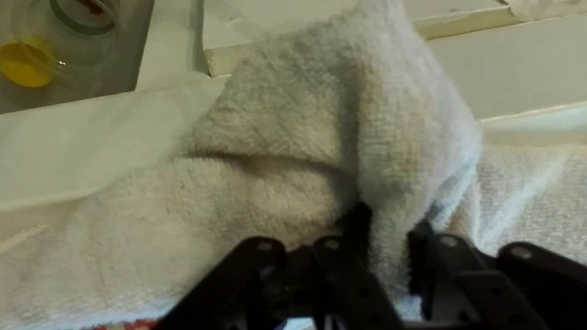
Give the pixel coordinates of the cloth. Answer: (x=301, y=98)
